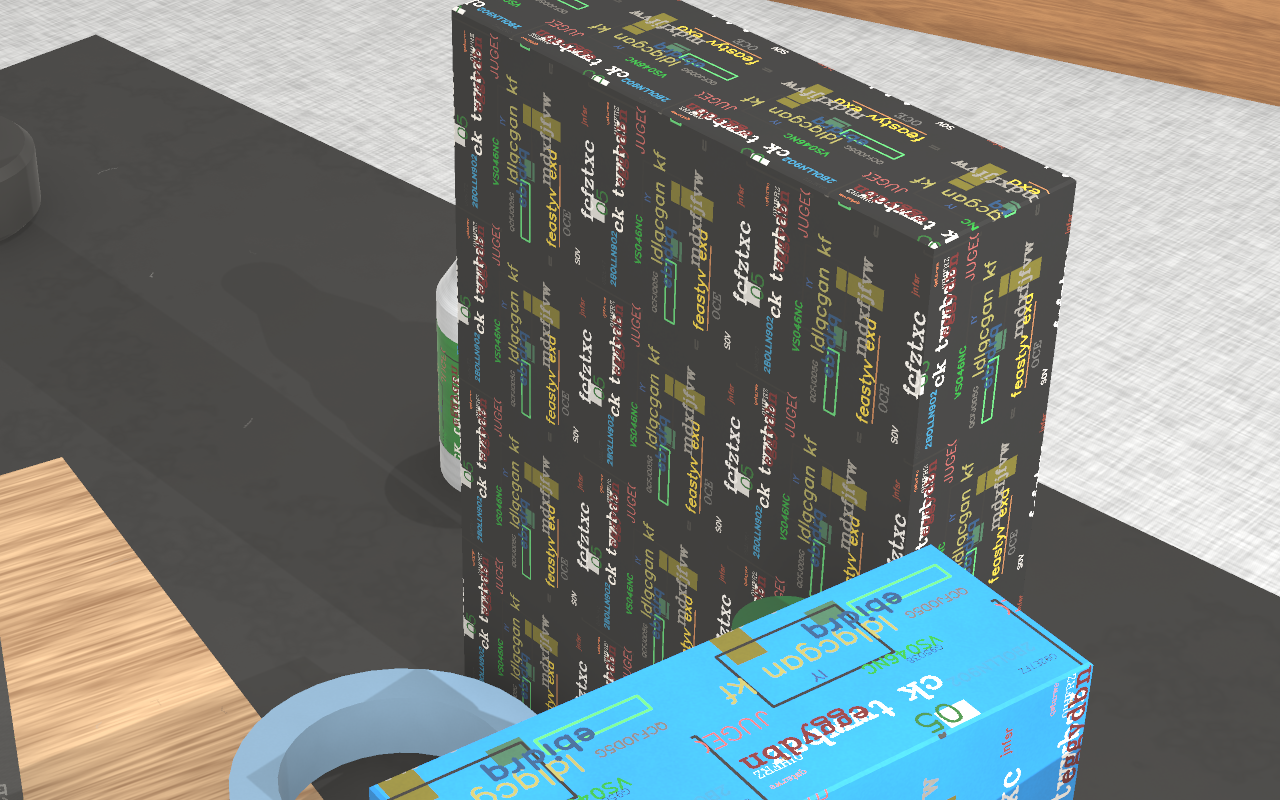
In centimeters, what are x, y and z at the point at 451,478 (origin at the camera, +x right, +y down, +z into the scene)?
(-7.4, 3.1, 99.1)

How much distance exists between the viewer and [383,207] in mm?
1184

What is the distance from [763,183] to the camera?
0.669 m

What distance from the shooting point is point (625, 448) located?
0.759 meters

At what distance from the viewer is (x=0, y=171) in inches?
44.60

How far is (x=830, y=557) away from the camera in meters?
0.705

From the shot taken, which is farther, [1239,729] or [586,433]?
[1239,729]

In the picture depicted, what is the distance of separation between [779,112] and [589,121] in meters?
0.058

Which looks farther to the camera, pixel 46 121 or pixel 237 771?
pixel 46 121

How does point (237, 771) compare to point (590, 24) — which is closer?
point (590, 24)

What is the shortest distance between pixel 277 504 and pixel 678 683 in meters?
0.419

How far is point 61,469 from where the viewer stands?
99.5cm

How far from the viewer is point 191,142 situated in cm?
123.5

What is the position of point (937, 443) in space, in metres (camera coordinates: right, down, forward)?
(0.079, 0.012, 0.668)

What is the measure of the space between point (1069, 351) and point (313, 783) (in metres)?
1.674

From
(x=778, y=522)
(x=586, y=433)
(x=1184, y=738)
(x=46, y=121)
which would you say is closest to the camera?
(x=778, y=522)

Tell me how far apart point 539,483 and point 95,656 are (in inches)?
7.82

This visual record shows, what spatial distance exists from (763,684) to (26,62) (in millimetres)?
834

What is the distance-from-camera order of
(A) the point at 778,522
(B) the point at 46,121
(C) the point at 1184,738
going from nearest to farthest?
1. (A) the point at 778,522
2. (C) the point at 1184,738
3. (B) the point at 46,121

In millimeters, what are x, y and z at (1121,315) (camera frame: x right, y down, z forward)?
(474, -83, 2484)

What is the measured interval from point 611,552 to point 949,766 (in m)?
0.221

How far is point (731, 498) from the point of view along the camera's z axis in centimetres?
72.9

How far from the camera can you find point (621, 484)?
768mm
